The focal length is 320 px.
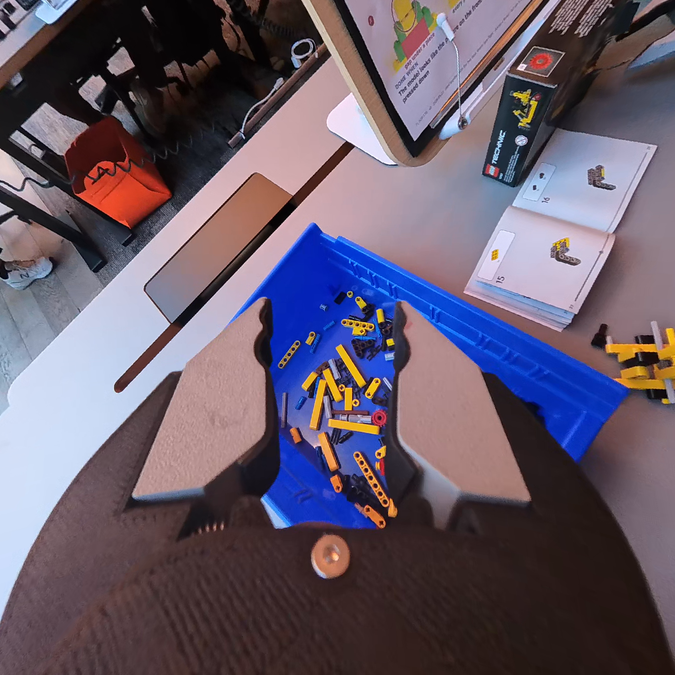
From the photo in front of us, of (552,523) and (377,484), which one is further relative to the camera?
(377,484)

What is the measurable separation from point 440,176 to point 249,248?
0.278m

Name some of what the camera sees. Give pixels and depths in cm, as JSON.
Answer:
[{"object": "wood-framed board", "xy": [407, 31], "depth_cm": 29.0}, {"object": "blue bin", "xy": [503, 347], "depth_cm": 25.8}, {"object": "black lego box", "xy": [548, 72], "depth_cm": 26.8}, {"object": "orange bin", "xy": [117, 172], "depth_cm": 139.4}, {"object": "open instruction booklet", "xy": [561, 222], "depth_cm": 32.3}]

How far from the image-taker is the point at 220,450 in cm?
7.0

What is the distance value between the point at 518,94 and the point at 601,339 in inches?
9.24

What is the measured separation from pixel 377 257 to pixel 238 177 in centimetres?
35.2

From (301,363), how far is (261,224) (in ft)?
0.739

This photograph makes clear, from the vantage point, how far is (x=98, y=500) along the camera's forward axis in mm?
61

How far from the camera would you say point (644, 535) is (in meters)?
0.261

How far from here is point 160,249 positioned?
508 mm

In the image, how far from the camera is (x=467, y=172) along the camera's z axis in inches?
15.81

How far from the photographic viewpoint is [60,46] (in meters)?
1.041

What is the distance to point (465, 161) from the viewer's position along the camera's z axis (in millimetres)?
407

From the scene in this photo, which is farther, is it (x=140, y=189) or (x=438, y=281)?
(x=140, y=189)

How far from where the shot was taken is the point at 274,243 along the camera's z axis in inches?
17.73

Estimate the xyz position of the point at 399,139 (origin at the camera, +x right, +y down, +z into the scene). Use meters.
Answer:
(0.062, -0.204, 0.326)

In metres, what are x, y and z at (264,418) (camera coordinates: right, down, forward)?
(-0.018, 0.019, 0.078)

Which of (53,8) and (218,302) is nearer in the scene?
(218,302)
